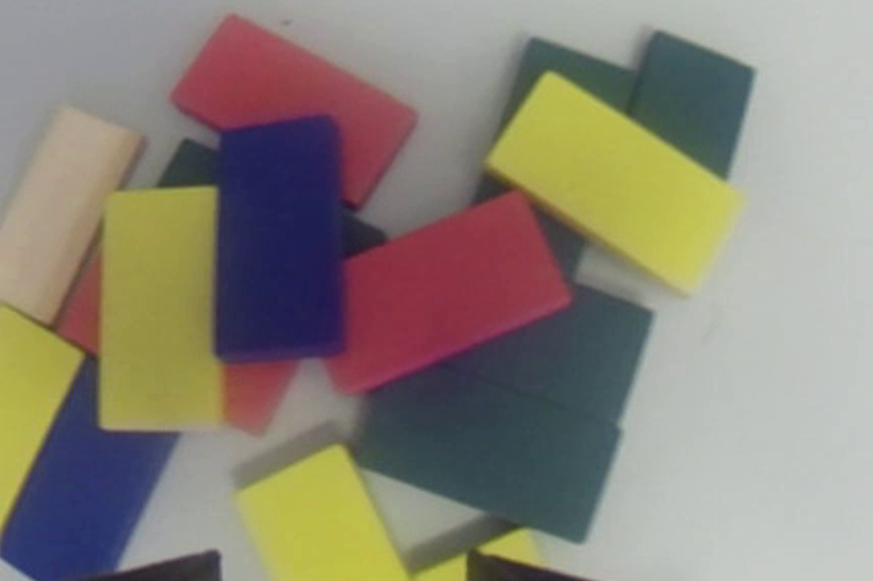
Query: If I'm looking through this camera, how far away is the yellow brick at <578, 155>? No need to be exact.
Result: 6 in
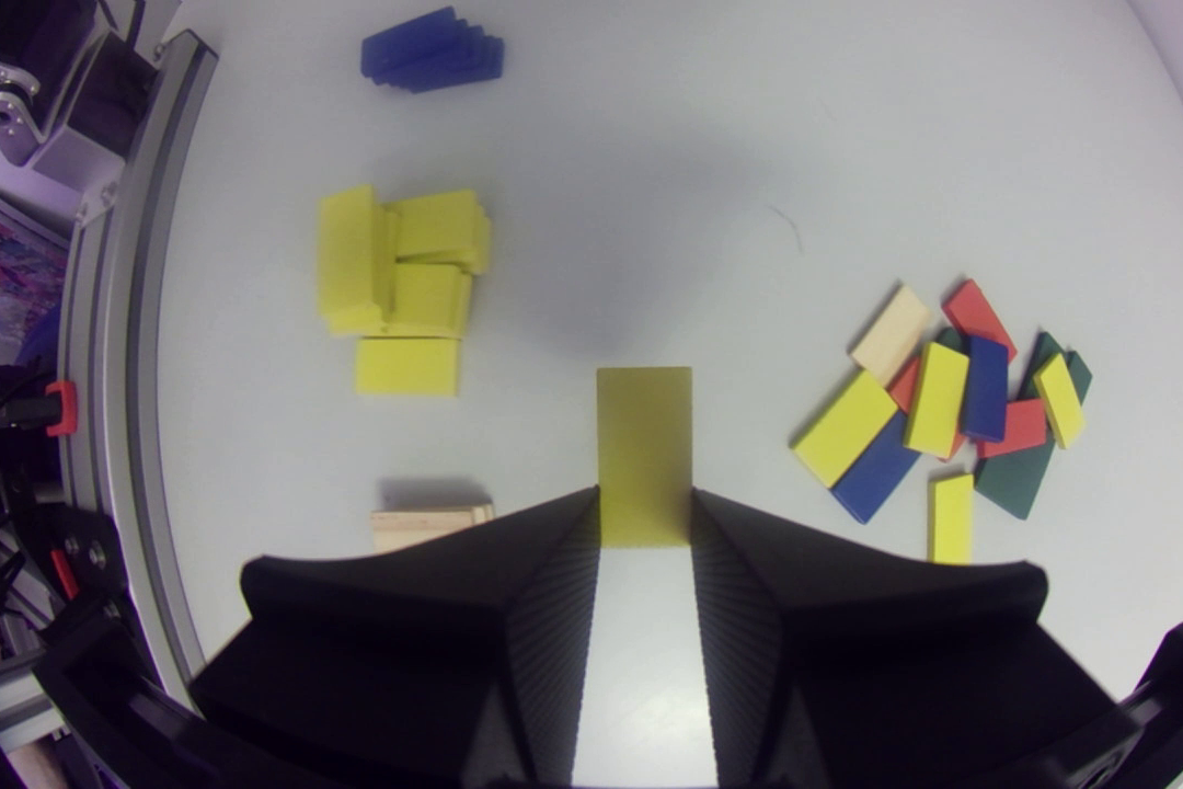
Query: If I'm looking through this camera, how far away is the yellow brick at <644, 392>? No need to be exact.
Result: 5 in
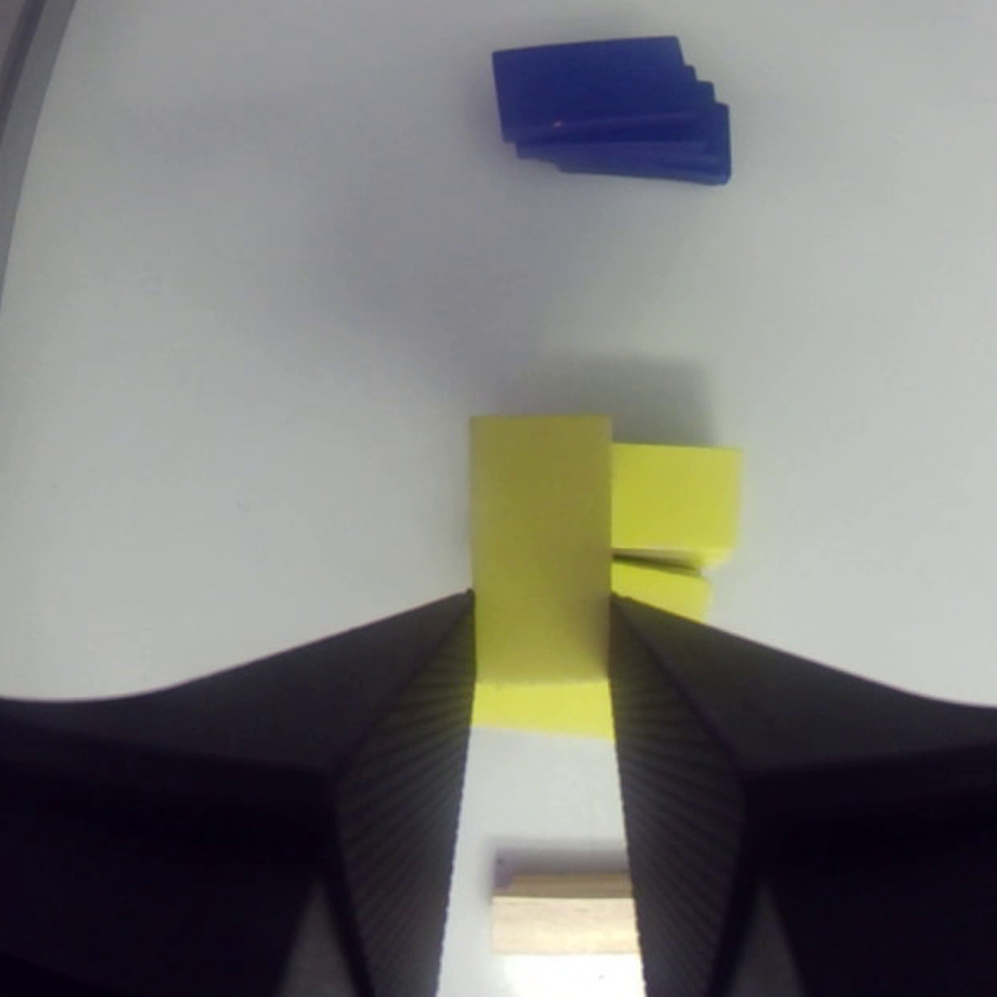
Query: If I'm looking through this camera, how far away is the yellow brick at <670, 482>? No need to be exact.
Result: 6 in
